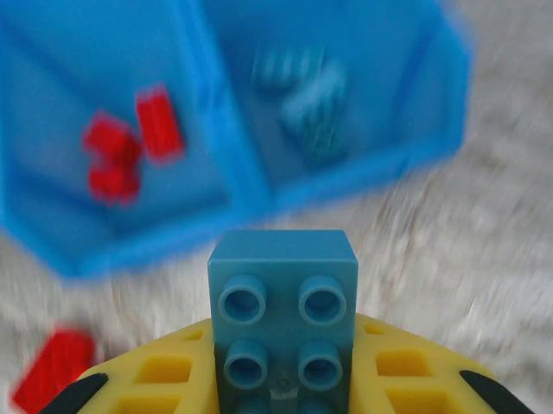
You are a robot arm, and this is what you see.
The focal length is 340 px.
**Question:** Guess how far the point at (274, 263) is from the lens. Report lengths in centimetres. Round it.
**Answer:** Close to 7 centimetres.

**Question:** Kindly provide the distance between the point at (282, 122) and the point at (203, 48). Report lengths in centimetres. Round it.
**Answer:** About 10 centimetres apart.

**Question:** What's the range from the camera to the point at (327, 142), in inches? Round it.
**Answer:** Depth: 11 inches.

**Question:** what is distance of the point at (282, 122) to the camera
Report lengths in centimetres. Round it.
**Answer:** Around 29 centimetres.

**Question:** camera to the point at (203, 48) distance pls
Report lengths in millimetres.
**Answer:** I'd estimate 216 millimetres.

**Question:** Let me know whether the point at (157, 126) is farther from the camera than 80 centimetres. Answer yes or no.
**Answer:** No.

